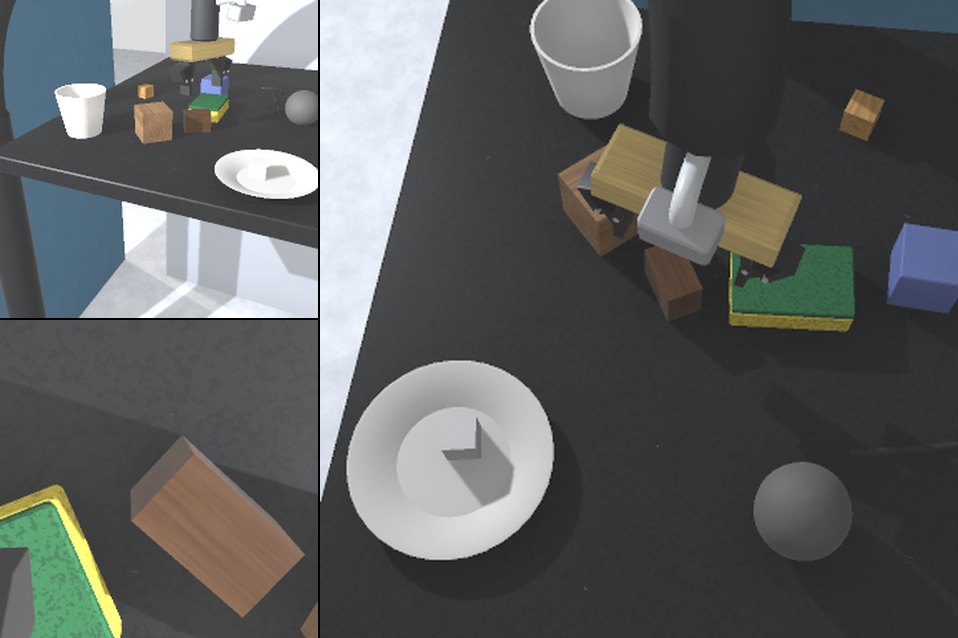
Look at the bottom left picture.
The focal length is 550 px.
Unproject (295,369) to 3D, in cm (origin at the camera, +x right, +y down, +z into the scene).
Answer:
(5.0, -4.0, 19.9)

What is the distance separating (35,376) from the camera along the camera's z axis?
0.195m

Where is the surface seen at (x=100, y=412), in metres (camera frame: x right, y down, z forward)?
(-0.021, -0.024, 0.199)

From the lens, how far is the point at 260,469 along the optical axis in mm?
207

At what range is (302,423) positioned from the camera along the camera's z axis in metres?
0.204

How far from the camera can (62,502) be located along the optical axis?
0.192 metres

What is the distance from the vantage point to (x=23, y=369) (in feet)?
0.636

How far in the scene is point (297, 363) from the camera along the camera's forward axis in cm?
19.9

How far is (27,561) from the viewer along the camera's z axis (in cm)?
13.1

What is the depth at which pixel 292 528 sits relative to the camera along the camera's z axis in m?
0.214

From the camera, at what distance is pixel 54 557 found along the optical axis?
0.180m

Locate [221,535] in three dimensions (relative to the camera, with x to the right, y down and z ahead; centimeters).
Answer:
(1.9, 1.7, 17.3)
